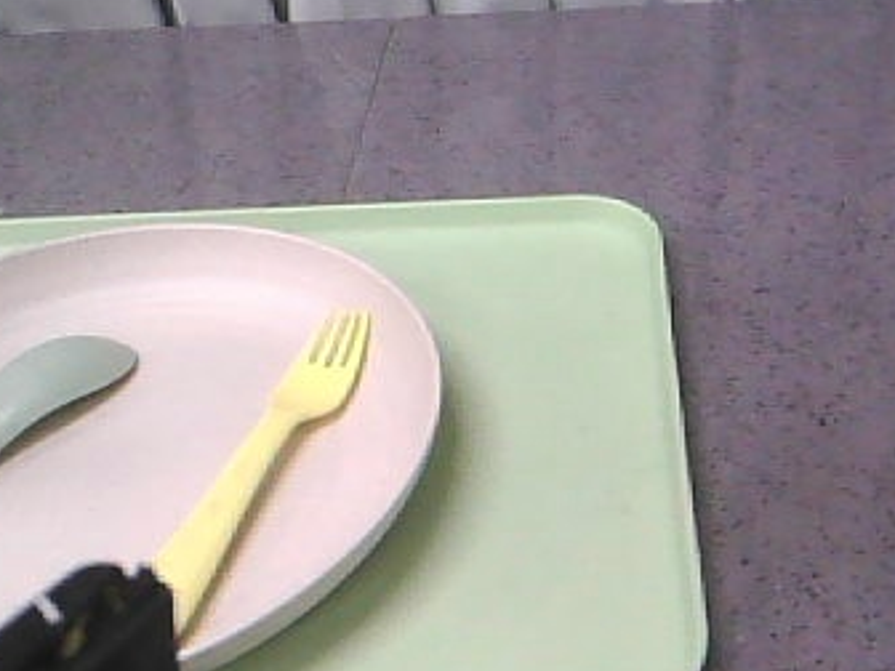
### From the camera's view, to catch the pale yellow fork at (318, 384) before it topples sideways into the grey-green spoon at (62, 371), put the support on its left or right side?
Left

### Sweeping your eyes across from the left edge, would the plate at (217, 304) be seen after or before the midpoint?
Before

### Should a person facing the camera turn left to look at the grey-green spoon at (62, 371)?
No

